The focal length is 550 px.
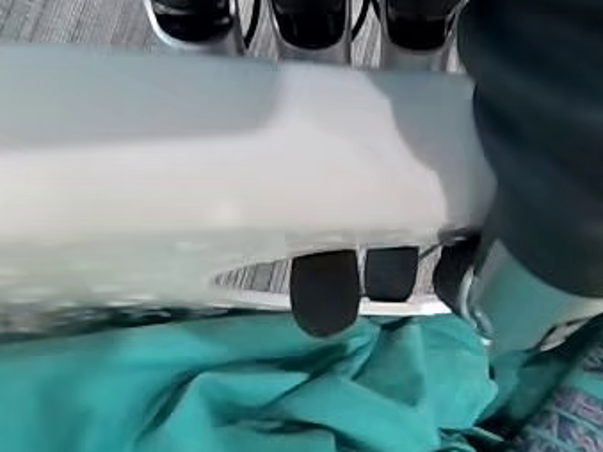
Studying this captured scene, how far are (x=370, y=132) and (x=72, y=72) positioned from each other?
3.8 cm

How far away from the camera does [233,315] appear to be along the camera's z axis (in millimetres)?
172

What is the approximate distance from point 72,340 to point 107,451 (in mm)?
30

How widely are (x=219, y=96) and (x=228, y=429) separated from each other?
107 mm

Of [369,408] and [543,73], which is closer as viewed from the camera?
[543,73]

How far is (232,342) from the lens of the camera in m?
0.167

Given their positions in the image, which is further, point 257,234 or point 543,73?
point 257,234

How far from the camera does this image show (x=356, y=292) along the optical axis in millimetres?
113

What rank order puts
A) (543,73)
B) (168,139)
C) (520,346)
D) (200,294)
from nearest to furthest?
(543,73)
(168,139)
(520,346)
(200,294)

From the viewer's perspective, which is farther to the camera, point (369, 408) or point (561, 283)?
point (369, 408)

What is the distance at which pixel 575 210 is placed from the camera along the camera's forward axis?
63 mm

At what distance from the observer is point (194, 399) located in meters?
0.154

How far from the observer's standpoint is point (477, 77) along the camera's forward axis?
0.211 feet

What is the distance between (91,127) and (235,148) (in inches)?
0.68

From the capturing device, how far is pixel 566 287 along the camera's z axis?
3.08 inches

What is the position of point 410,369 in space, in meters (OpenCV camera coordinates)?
(0.035, 0.047, 0.176)

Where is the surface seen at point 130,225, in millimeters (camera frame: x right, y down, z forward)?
(-23, 0, 80)

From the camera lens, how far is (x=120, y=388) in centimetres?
15.4

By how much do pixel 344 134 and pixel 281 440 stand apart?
0.344ft

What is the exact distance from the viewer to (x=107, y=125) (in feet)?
0.242

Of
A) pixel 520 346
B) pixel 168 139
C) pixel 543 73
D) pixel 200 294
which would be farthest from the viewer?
pixel 200 294

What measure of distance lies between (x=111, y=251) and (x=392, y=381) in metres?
0.113

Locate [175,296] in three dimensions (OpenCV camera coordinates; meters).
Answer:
(-0.032, 0.018, 0.149)
